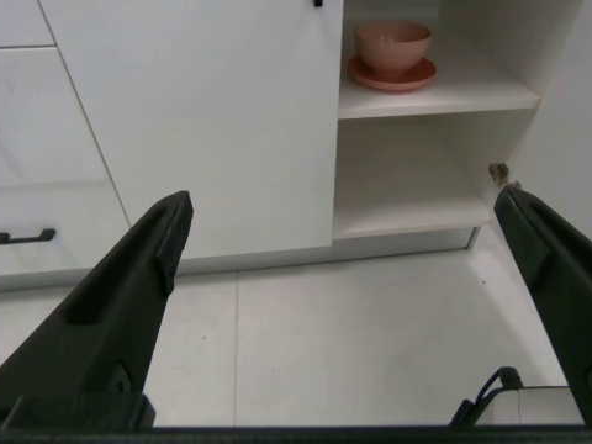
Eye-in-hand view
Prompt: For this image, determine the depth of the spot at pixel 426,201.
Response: Approximately 94.0 cm.

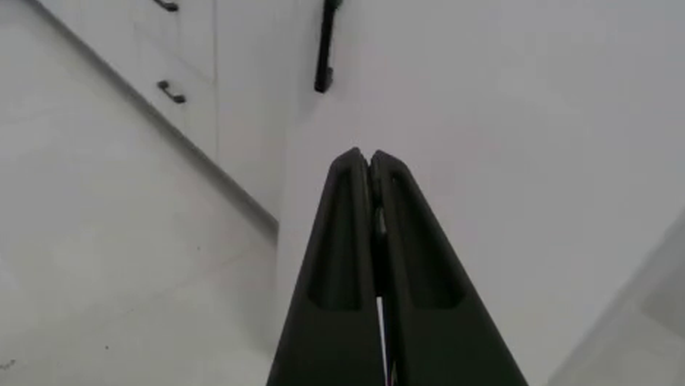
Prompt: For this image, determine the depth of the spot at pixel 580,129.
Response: Approximately 42.5 cm.

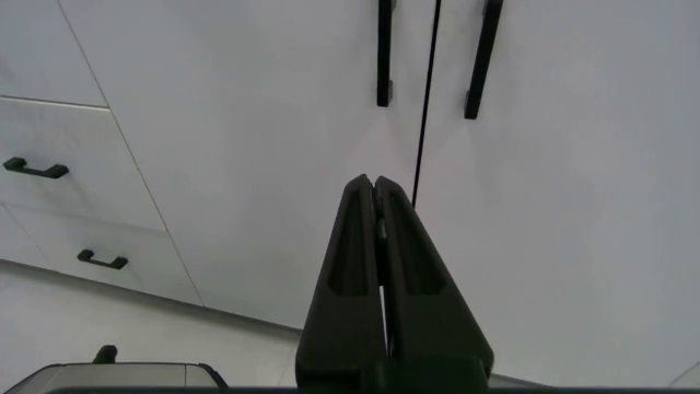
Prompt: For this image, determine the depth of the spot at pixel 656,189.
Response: Approximately 30.7 cm.

